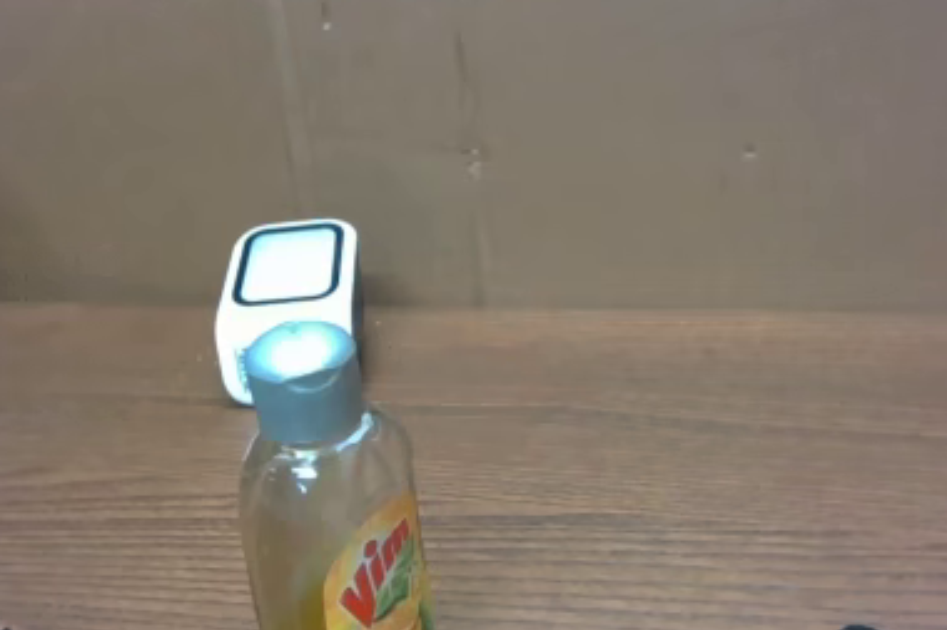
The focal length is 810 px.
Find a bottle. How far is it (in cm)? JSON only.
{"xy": [332, 546], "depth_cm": 22.4}
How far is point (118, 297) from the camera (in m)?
0.753
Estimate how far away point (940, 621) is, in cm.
31.5
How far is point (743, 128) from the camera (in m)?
0.535
